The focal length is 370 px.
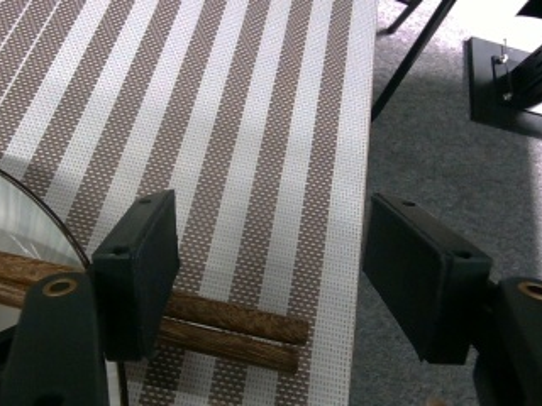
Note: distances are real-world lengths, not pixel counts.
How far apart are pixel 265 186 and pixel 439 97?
1092mm

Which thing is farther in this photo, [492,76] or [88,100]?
[492,76]

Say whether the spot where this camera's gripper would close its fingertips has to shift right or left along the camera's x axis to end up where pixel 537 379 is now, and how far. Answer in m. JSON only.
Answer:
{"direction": "right", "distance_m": 0.039}

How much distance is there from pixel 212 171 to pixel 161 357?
7.5 centimetres

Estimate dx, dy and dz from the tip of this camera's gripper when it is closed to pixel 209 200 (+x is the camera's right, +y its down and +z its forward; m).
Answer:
(-0.023, -0.010, 0.036)

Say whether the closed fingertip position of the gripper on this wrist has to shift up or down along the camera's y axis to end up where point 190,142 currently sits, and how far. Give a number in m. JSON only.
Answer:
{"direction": "up", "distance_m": 0.035}

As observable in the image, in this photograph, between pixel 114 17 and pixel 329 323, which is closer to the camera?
pixel 329 323

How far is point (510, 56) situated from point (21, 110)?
1390 mm

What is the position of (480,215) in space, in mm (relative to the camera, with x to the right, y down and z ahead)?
(519, 32, 972)

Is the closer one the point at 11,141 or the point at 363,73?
the point at 11,141

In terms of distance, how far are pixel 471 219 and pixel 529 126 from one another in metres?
0.36

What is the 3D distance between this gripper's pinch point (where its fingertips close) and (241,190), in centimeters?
4.5

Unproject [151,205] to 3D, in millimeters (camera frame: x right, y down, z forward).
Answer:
(-29, 1, 88)

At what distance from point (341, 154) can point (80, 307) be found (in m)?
0.14

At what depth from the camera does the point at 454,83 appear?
112.7cm

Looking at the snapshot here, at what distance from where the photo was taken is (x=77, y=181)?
0.14m

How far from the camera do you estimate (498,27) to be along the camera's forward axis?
1264mm

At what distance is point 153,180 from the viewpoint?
147mm

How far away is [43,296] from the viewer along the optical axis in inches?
2.42

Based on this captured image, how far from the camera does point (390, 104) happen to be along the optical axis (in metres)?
1.05

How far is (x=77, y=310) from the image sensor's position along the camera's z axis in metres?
0.06

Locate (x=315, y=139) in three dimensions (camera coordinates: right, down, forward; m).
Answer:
(0.020, -0.029, 0.172)

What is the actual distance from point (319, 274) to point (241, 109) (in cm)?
8.2

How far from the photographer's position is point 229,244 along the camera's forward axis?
0.472 ft

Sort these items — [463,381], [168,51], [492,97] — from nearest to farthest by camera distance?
[168,51] → [463,381] → [492,97]

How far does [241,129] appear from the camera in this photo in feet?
0.54

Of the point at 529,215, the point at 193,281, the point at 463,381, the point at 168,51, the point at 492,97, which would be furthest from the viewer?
the point at 492,97
